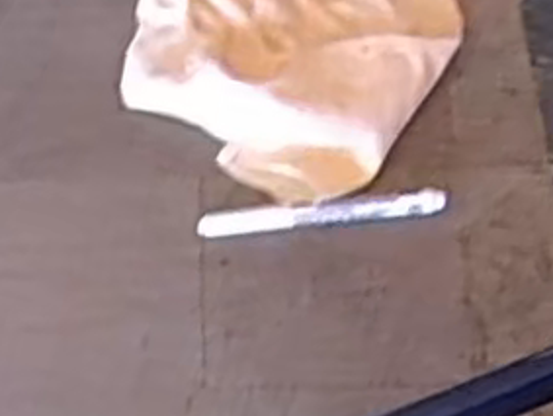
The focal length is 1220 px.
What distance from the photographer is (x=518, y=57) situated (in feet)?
2.27

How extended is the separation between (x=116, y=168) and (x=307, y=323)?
137mm

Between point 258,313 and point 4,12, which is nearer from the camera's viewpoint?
point 258,313

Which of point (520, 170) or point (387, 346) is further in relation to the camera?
point (520, 170)

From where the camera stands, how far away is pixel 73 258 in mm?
609

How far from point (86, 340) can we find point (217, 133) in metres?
0.14

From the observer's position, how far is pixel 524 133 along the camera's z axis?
67.0cm

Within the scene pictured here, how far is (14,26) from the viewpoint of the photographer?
0.69m

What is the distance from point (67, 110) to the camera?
0.66 metres

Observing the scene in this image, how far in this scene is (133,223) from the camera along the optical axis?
24.48 inches

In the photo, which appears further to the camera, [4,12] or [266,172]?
[4,12]

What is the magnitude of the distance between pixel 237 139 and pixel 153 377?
0.14m

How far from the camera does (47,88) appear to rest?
2.194ft

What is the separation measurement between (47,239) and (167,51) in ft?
0.41

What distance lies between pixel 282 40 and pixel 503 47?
121 millimetres

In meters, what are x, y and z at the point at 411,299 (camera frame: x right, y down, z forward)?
(0.064, 0.044, 0.593)

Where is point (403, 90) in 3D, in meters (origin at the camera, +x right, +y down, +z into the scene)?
(0.065, -0.060, 0.650)

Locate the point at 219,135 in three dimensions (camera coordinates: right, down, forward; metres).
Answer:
(-0.030, -0.038, 0.647)

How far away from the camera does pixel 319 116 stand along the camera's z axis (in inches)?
24.57

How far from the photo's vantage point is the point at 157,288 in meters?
0.60
